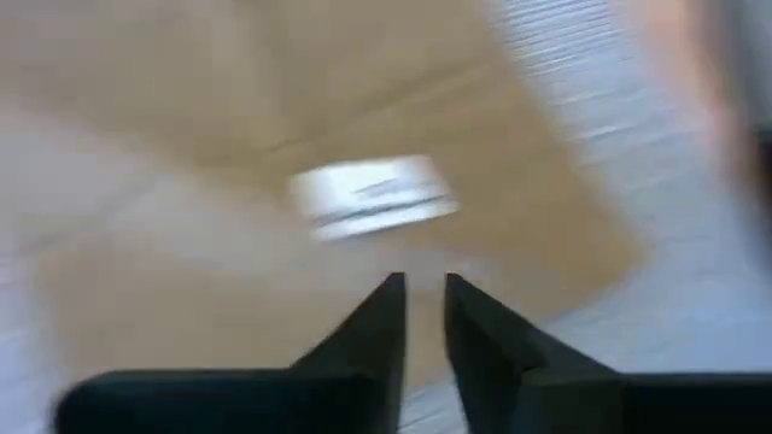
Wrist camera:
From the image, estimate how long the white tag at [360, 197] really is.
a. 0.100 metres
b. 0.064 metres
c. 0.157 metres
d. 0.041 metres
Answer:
b. 0.064 metres
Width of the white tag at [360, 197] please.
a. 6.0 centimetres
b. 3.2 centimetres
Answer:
b. 3.2 centimetres
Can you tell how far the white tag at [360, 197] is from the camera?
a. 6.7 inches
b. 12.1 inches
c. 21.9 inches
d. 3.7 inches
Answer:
a. 6.7 inches
